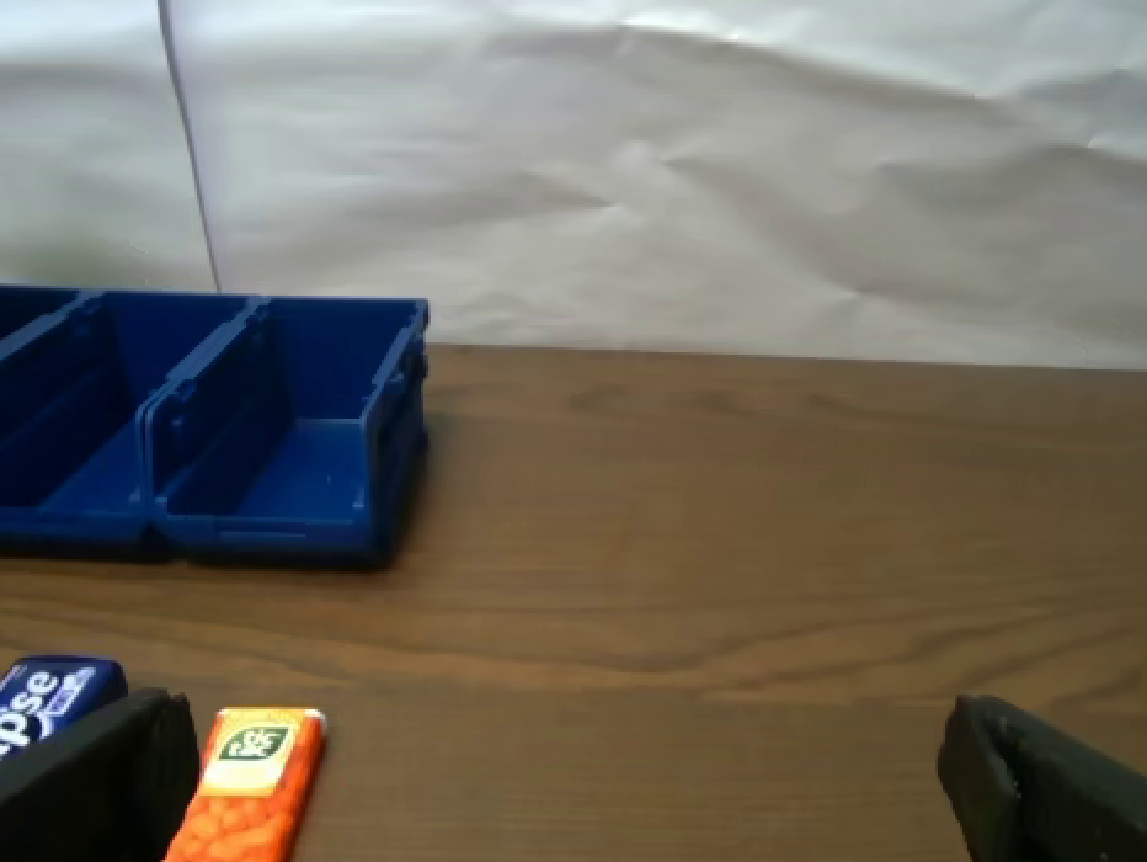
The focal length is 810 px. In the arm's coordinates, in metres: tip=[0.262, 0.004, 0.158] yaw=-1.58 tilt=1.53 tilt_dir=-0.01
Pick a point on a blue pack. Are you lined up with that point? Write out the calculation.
Blue pack: at (52, 688)
Where the gripper would land if lowered straight down: below the picture
Offset right in the picture: about -0.182 m
Offset up in the picture: about 0.125 m
Picture right, in the arm's axes = (cos(yaw), sin(yaw)) = (cos(-1.58), sin(-1.58)) = (-0.009, -1.000)
Picture up, in the arm's axes = (-sin(yaw), cos(yaw)) = (1.000, -0.009)
Move = offset right * picture right + offset up * picture up = -0.182 * (-0.009, -1.000) + 0.125 * (1.000, -0.009) = (0.127, 0.181) m
New position = tip + move = (0.262, 0.004) + (0.127, 0.181) = (0.389, 0.185) m
Distance to move = sqrt(0.127^2 + 0.181^2) = 0.221 m
Lined up (within 0.02 m)? 0.221 >= 0.02, so no
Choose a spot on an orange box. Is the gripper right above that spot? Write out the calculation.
Orange box: at (232, 841)
Where the gripper would land if lowered straight down: below the picture
Offset right in the picture: about -0.102 m
Offset up in the picture: about 0.077 m
Picture right, in the arm's axes = (cos(yaw), sin(yaw)) = (cos(-1.58), sin(-1.58)) = (-0.009, -1.000)
Picture up, in the arm's axes = (-sin(yaw), cos(yaw)) = (1.000, -0.009)
Move = offset right * picture right + offset up * picture up = -0.102 * (-0.009, -1.000) + 0.077 * (1.000, -0.009) = (0.078, 0.101) m
New position = tip + move = (0.262, 0.004) + (0.078, 0.101) = (0.340, 0.105) m
Distance to move = sqrt(0.078^2 + 0.101^2) = 0.128 m
Lined up (within 0.02 m)? 0.128 >= 0.02, so no
